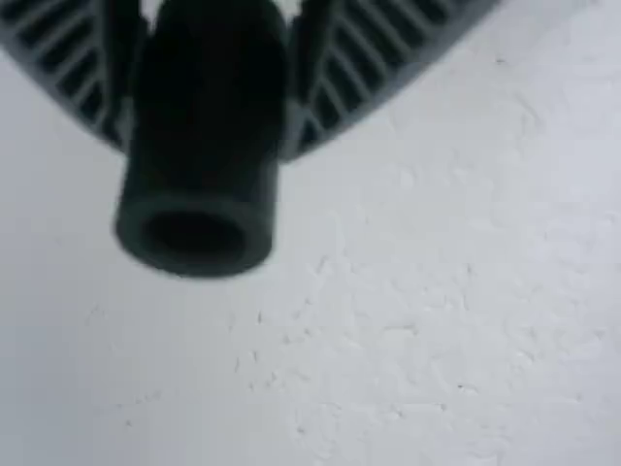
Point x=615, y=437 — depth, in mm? 247 mm.
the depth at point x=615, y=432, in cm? 25 cm.
